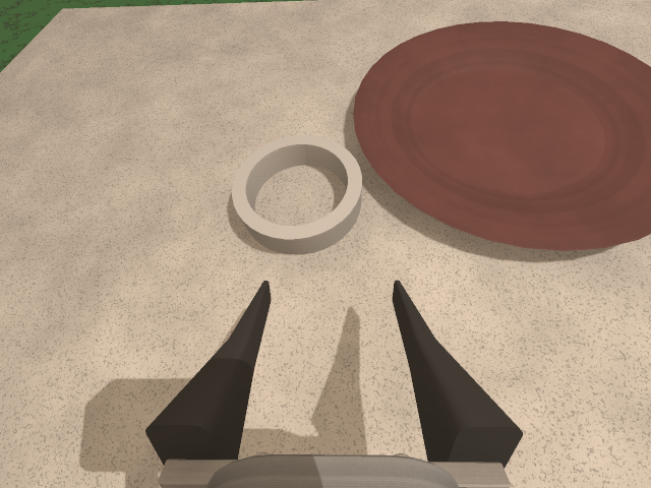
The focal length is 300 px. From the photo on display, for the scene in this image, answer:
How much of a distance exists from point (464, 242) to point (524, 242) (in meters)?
0.036

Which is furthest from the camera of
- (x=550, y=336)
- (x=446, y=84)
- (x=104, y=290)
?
(x=446, y=84)

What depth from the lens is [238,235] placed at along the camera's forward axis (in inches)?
9.17

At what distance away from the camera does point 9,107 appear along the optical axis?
33.5 cm

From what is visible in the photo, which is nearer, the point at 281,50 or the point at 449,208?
the point at 449,208

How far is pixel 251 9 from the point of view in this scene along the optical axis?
0.393m

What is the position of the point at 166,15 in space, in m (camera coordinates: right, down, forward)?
(-0.214, -0.307, 0.404)

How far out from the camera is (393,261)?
8.36 inches

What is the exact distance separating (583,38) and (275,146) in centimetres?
30.8

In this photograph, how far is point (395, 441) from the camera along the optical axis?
16.3 centimetres

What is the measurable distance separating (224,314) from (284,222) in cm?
8.1

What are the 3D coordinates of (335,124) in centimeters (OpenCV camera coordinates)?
(0.9, -11.2, 28.1)

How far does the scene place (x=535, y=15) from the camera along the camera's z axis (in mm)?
337

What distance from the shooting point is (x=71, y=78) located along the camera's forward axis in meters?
0.351

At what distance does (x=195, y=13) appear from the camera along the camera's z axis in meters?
0.400

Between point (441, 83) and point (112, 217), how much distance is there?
32.1 centimetres

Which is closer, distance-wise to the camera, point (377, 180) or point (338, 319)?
point (338, 319)
